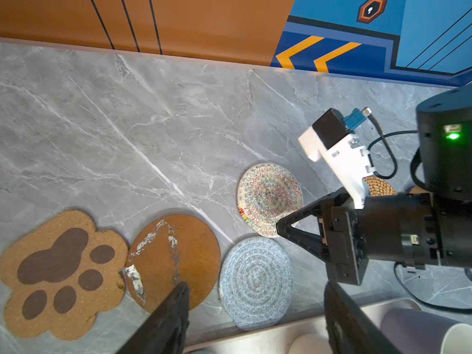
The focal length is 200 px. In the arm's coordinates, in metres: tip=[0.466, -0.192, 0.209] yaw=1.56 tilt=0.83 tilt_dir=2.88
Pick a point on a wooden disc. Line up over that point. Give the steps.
Wooden disc: at (175, 250)
Spot straight below the gripper: (218, 268)
Gap right in the image: about -0.053 m
Gap up in the image: about 0.020 m
Image right, in the arm's axes = (cos(yaw), sin(yaw)) = (cos(1.56), sin(1.56)) = (0.011, 1.000)
Image up, in the arm's axes = (-sin(yaw), cos(yaw)) = (-1.000, 0.011)
Move = gap right * image right + gap up * image up = -0.053 * (0.011, 1.000) + 0.020 * (-1.000, 0.011) = (-0.021, -0.053) m
New position = tip + move = (0.466, -0.192) + (-0.021, -0.053) = (0.445, -0.245) m
Distance to move = sqrt((-0.021)^2 + (-0.053)^2) = 0.057 m
Lined up already (within 0.02 m)? 0.057 >= 0.02, so no
